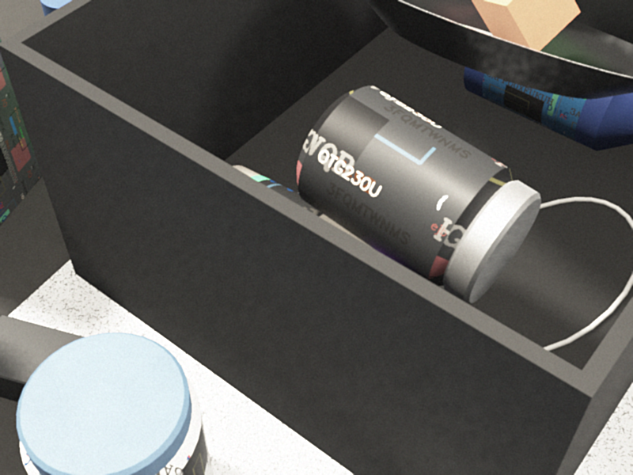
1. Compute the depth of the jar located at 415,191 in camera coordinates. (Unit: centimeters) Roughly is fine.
39 cm
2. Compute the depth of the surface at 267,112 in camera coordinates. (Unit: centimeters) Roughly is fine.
60 cm
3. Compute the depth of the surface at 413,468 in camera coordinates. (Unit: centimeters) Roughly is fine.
39 cm
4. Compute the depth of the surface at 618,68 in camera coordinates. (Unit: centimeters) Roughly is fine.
52 cm
